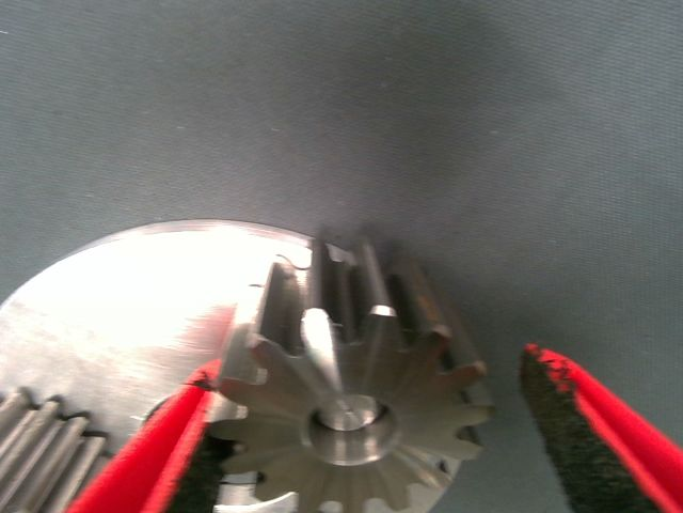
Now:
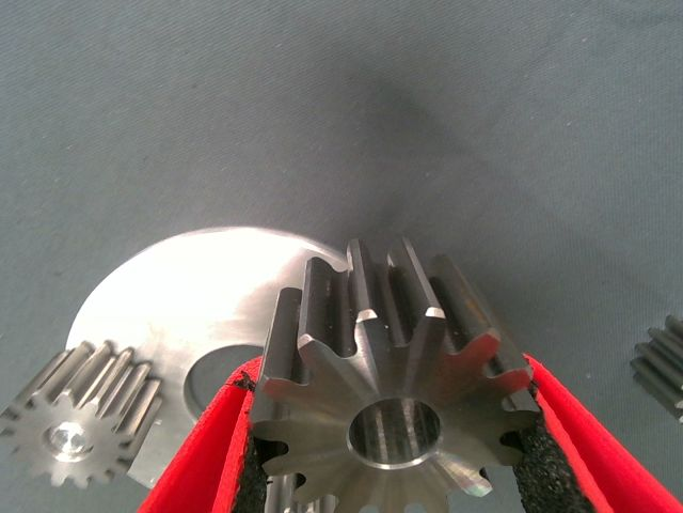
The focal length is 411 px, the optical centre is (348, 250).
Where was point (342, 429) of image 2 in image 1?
moved
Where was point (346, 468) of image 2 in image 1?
moved
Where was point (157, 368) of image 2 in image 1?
[99, 420]
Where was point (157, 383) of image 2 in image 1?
[100, 439]
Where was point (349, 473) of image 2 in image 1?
moved
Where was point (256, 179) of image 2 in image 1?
[233, 142]
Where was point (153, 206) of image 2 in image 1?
[77, 187]
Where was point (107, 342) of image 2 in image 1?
[22, 390]
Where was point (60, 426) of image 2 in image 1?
out of view
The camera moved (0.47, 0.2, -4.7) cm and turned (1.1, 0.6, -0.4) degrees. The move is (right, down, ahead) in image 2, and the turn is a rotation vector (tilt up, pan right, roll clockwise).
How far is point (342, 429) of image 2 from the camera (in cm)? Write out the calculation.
In image 1: it moved, so can't triangulate
Estimated depth ≈ 7.1 cm
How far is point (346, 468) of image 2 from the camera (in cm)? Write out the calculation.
In image 1: it moved, so can't triangulate
Estimated depth ≈ 7.4 cm
